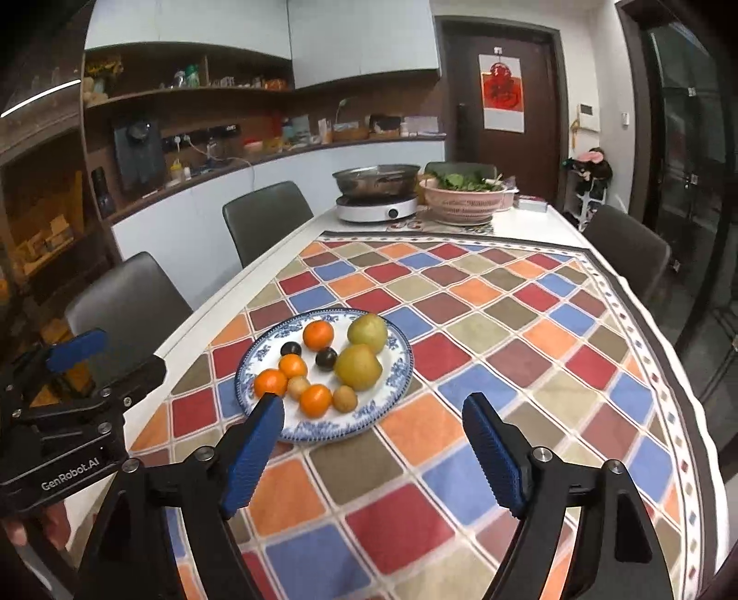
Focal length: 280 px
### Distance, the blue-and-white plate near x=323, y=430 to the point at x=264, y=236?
Measured point to point, the blue-and-white plate near x=323, y=430 and the point at x=264, y=236 are 78.9 cm apart.

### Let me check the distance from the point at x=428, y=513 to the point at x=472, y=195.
The straight-line distance between the point at x=428, y=513 and the point at x=472, y=195 is 65.1 cm.

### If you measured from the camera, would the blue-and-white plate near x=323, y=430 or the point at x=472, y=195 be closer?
Looking at the blue-and-white plate near x=323, y=430 and the point at x=472, y=195, what sits nearer the lens is the blue-and-white plate near x=323, y=430.

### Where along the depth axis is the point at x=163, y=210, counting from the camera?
From where the picture was taken, the point at x=163, y=210 is about 76.3 cm away.

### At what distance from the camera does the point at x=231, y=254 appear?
Looking through the camera, the point at x=231, y=254 is about 114.5 cm away.

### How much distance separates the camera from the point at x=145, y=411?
From the viewpoint of this photo, the point at x=145, y=411 is 28.6 cm away.

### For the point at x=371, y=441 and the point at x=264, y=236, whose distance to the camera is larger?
Of the point at x=371, y=441 and the point at x=264, y=236, the one with the larger depth is the point at x=264, y=236.

